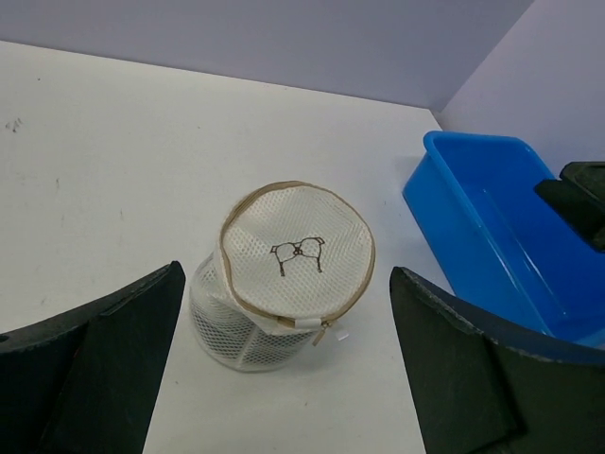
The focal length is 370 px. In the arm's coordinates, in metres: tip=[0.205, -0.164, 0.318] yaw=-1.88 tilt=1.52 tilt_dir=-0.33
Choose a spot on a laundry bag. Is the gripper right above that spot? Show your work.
Laundry bag: pixel (288, 267)
Going straight down, the gripper lands at: (175, 409)
Offset right in the image: about 0.065 m
Offset up in the image: about 0.111 m
Image right, in the arm's axes = (cos(yaw), sin(yaw)) = (cos(-1.88), sin(-1.88)) = (-0.304, -0.953)
Image up, in the arm's axes = (-sin(yaw), cos(yaw)) = (0.953, -0.304)
Move = offset right * image right + offset up * image up = 0.065 * (-0.304, -0.953) + 0.111 * (0.953, -0.304) = (0.086, -0.096) m
Goal = tip + move = (0.205, -0.164) + (0.086, -0.096) = (0.291, -0.260) m
Length of the move = sqrt(0.086^2 + (-0.096)^2) = 0.129 m
Lined up (within 0.02 m)? 0.129 >= 0.02, so no
